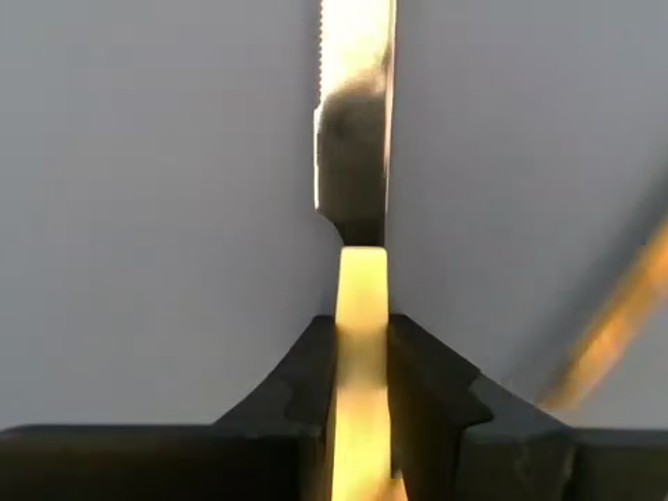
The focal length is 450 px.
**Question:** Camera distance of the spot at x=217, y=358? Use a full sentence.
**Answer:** The spot at x=217, y=358 appears at a camera distance of 11.0 cm.

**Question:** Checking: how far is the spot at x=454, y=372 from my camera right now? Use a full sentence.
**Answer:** The range from the camera to the spot at x=454, y=372 is 7.5 cm.

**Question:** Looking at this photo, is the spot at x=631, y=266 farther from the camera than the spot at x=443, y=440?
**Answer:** Yes.

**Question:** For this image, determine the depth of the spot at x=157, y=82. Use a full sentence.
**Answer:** The depth of the spot at x=157, y=82 is 9.3 cm.

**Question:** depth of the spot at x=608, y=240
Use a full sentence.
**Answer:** In camera coordinates, the spot at x=608, y=240 has a depth of 10.2 cm.

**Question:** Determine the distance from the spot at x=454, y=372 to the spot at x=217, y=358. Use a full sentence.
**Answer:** A string stretched from the spot at x=454, y=372 to the spot at x=217, y=358 would measure 6.0 cm.

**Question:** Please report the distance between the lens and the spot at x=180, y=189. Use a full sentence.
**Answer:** The distance from the camera to the spot at x=180, y=189 comes out to 9.9 cm.

